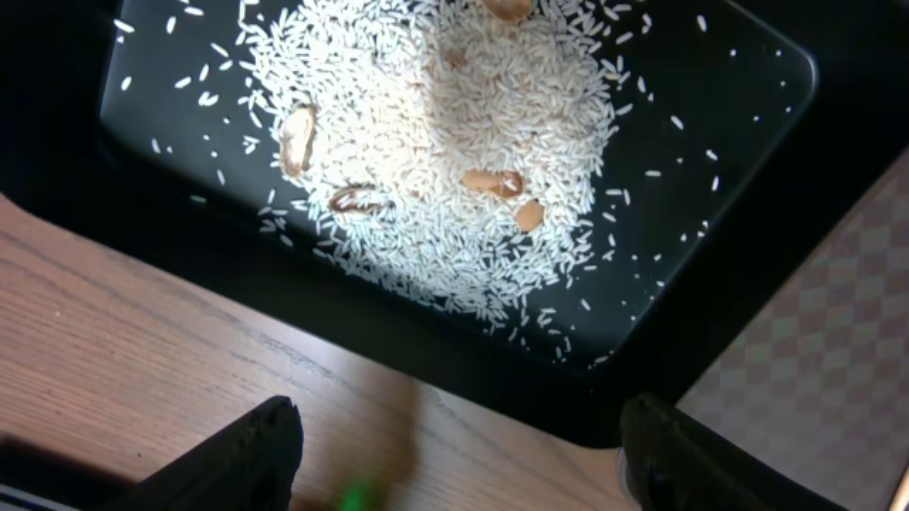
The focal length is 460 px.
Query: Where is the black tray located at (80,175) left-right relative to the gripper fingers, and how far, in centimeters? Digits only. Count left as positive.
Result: 14.6
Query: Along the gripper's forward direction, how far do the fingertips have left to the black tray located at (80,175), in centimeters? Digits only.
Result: 10.2
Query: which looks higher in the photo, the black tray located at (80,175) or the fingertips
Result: the black tray located at (80,175)
